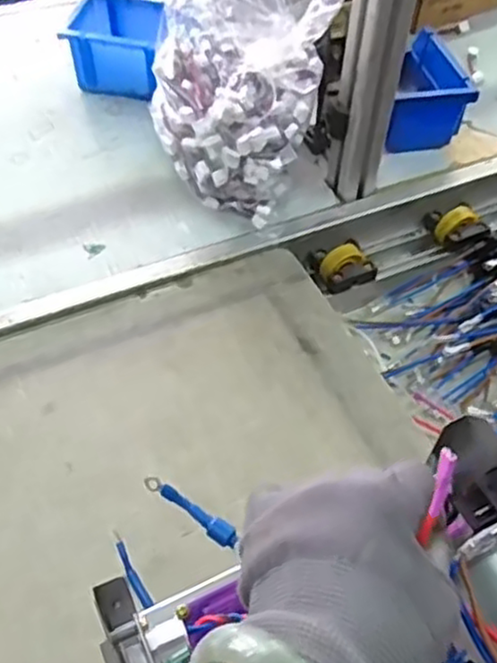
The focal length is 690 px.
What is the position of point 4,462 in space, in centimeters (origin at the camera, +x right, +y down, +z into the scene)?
(-18.5, 10.0, 53.1)

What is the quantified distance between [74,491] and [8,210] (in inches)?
12.74

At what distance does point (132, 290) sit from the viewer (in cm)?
64.9

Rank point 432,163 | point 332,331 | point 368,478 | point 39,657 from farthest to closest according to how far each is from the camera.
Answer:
point 432,163, point 332,331, point 39,657, point 368,478

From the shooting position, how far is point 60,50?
883mm

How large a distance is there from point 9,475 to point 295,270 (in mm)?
315

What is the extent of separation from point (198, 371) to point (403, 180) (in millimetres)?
323

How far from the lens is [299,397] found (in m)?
0.579

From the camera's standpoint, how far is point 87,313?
0.633 metres

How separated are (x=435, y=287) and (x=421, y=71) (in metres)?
0.265

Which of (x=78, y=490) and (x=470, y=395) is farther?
(x=470, y=395)

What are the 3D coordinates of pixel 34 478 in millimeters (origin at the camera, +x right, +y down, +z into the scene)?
(-160, 111, 521)

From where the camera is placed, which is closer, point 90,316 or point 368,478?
point 368,478

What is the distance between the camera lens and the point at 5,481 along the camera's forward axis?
0.521m

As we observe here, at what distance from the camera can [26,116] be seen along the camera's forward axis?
0.796 metres

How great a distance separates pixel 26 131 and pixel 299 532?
64.6 centimetres

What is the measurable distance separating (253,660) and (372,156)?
0.570 m

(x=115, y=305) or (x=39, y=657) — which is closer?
(x=39, y=657)

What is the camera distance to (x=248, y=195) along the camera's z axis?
2.250 ft

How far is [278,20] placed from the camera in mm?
654

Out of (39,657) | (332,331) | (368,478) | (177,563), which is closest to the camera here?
(368,478)

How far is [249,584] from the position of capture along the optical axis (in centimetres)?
28.4

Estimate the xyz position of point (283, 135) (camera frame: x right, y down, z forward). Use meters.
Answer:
(0.033, -0.179, 0.653)
